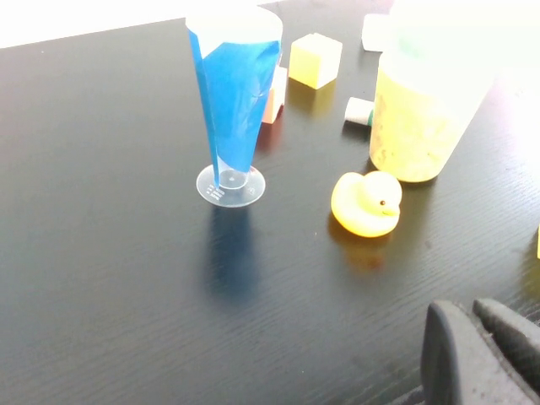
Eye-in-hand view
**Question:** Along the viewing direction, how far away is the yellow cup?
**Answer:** 38.0 centimeters

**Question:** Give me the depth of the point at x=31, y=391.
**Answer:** 26.2 centimeters

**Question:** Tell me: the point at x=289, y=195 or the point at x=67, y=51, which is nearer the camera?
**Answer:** the point at x=289, y=195

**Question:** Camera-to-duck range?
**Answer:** 35.2 centimeters

